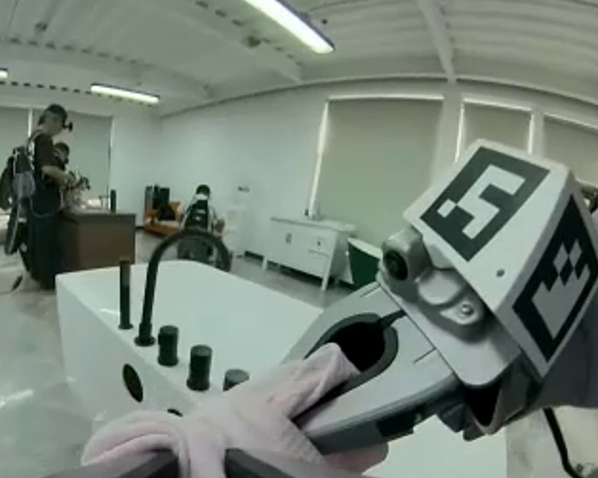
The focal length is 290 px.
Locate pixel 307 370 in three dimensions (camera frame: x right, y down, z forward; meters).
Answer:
(0.008, 0.070, 0.149)

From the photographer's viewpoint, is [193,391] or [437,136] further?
[437,136]

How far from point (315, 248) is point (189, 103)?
144.64 inches

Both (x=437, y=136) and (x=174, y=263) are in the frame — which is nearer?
(x=174, y=263)

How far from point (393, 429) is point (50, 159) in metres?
2.539

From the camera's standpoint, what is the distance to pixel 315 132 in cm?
431.8

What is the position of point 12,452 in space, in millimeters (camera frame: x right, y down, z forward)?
(-989, 740, 492)

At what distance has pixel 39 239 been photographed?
1.709 m

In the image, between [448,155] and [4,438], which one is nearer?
[4,438]

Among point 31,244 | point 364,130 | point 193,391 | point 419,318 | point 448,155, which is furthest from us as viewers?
point 364,130

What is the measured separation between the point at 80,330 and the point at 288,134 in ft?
13.895

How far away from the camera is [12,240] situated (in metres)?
1.524

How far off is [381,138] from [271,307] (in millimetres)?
3458

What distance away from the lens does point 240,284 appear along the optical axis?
1286 millimetres

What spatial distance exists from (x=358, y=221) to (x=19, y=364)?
3944 millimetres

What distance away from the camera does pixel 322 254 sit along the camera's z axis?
143.99 inches

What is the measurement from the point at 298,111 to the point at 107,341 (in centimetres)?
441.2

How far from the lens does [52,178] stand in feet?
5.521

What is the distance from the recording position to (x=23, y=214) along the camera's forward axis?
5.198 feet

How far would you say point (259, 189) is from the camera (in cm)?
471.0

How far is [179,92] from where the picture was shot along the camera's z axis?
14.515 ft

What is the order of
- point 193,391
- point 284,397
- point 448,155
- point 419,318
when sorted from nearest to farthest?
point 284,397, point 419,318, point 193,391, point 448,155

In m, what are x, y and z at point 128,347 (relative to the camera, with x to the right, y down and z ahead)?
(-0.390, 0.246, 0.554)
